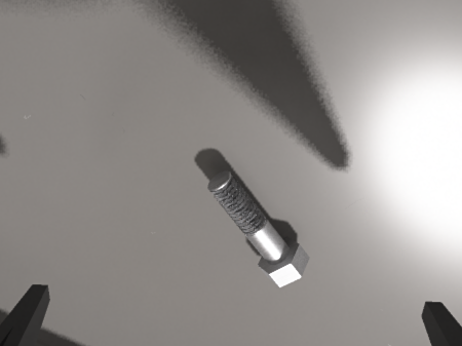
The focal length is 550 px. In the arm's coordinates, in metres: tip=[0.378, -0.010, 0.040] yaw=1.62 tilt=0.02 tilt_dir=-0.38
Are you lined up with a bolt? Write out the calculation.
Bolt: at (274, 250)
Where the gripper would land: (233, 214)
Offset right in the picture ≈ 0.012 m
Offset up in the picture ≈ -0.005 m
Picture right, in the arm's axes = (cos(yaw), sin(yaw)) = (cos(1.62), sin(1.62)) = (-0.049, 0.999)
Picture up, in the arm's axes = (-sin(yaw), cos(yaw)) = (-0.999, -0.049)
Move = offset right × picture right + offset up × picture up = 0.012 × (-0.049, 0.999) + (-0.005) × (-0.999, -0.049) = (0.004, 0.012) m
New position = tip + move = (0.378, -0.010) + (0.004, 0.012) = (0.382, 0.002) m
Distance to move = √(0.004² + 0.012²) = 0.013 m
Lined up (within 0.02 m)? 0.013 < 0.02, so yes
